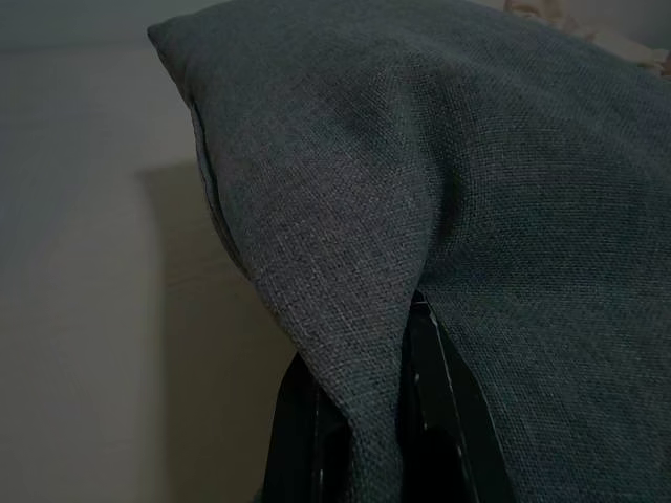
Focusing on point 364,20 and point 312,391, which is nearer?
point 312,391

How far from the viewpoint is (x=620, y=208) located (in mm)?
108

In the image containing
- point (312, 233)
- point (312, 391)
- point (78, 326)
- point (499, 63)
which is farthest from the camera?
point (78, 326)

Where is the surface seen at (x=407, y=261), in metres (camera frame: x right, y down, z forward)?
(0.013, 0.002, 0.086)

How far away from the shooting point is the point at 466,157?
0.104 meters

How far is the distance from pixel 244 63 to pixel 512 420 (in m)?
0.164

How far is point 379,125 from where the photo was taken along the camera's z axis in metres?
0.104

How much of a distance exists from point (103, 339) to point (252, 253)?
0.980ft

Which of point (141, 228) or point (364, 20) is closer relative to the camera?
point (364, 20)

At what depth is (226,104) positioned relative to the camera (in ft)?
0.535

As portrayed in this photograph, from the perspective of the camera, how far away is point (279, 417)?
0.218ft

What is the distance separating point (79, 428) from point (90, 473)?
33 mm

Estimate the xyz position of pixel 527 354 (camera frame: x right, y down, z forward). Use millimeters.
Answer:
(41, 23, 96)

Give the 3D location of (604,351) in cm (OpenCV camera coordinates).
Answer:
(6.0, 2.3, 9.9)

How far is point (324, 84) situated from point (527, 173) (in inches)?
2.45

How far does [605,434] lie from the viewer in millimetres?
86

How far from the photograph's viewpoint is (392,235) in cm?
8.8

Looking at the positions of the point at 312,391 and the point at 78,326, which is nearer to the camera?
the point at 312,391

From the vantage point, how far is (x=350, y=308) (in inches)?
2.98

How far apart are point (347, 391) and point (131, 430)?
0.278 metres

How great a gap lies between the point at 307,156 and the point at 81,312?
1.071 ft

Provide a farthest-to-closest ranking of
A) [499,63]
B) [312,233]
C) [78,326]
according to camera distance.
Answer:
[78,326]
[499,63]
[312,233]

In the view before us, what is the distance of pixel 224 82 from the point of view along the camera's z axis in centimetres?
18.0
